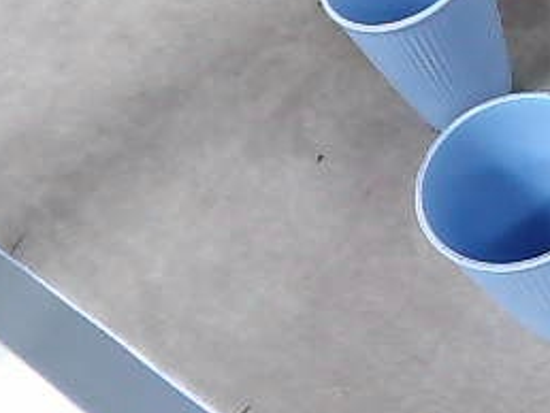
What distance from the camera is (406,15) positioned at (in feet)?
1.71

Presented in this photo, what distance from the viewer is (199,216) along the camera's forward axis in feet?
1.94

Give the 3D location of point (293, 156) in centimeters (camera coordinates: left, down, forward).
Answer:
(-1.1, -3.0, 58.0)

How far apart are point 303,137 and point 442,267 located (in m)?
0.14

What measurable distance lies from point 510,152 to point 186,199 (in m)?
0.24

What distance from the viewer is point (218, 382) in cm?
52.3

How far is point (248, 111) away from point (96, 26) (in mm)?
169

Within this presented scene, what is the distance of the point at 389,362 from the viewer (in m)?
0.48

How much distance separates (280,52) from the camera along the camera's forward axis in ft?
2.06

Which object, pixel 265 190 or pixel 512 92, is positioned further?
pixel 265 190

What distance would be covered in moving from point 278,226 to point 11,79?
279mm

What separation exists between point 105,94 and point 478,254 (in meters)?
0.34

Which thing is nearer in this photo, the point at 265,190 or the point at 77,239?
the point at 265,190

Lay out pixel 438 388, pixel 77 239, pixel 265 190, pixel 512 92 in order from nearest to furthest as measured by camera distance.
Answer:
pixel 438 388 → pixel 512 92 → pixel 265 190 → pixel 77 239

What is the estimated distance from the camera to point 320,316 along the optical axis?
51.4 centimetres

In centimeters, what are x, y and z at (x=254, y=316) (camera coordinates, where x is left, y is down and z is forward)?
(1.1, 6.1, 53.3)

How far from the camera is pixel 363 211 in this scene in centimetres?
53.6

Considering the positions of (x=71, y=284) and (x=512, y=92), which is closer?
(x=512, y=92)

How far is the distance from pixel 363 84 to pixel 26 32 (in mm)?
297

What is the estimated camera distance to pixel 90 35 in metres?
0.72

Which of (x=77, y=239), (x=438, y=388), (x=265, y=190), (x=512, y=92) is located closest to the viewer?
(x=438, y=388)

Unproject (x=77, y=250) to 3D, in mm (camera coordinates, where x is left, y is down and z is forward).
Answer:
(122, 28, 621)

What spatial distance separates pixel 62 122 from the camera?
688mm
